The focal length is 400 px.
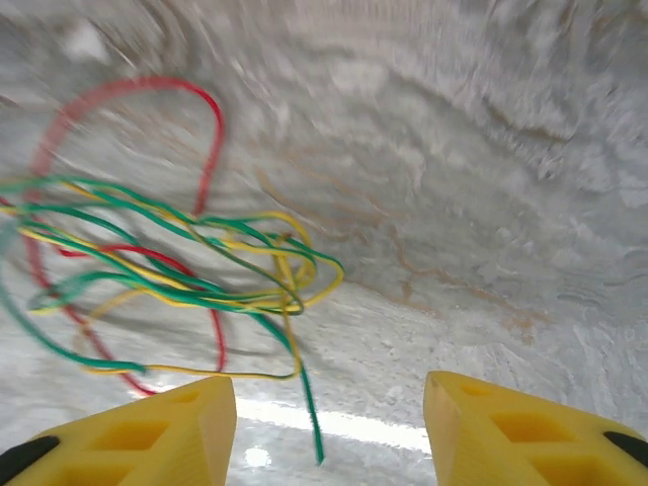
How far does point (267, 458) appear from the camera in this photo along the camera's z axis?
180 mm

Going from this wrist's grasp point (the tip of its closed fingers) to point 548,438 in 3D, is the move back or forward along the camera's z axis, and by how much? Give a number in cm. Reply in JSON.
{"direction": "back", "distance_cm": 2.5}

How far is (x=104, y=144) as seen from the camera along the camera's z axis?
0.617 ft

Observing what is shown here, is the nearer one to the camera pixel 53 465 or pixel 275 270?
pixel 53 465

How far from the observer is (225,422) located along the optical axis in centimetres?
8.7

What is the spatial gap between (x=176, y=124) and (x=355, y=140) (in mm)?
84

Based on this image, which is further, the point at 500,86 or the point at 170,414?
the point at 500,86

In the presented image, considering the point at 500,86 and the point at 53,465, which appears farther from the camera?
the point at 500,86

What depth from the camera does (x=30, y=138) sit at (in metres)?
0.192

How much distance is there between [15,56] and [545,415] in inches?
10.18

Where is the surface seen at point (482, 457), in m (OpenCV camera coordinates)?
(0.025, 0.034, 0.062)

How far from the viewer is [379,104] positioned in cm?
17.4

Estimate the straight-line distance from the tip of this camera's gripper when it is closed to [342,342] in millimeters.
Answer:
83

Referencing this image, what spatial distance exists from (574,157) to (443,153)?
54 millimetres

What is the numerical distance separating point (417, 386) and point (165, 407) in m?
0.124

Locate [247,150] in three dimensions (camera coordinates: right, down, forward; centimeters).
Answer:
(-3.5, -4.2, 18.0)

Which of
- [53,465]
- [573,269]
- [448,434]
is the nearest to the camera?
[53,465]

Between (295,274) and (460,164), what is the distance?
0.284 feet

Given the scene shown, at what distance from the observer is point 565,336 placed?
16.5 cm

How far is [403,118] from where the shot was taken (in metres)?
0.172

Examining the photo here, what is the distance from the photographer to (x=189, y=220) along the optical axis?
183 millimetres

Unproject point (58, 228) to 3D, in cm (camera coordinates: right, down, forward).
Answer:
(-13.0, -0.7, 19.1)

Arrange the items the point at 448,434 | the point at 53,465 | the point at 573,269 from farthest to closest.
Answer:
1. the point at 573,269
2. the point at 448,434
3. the point at 53,465

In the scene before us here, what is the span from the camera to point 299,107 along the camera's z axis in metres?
0.177

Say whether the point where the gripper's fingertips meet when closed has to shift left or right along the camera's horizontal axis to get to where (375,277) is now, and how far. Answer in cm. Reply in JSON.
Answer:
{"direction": "right", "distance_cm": 2.1}

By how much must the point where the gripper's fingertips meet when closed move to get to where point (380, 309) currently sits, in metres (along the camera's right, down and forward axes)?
(0.023, -0.006, 0.081)

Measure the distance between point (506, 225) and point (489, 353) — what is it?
0.182ft
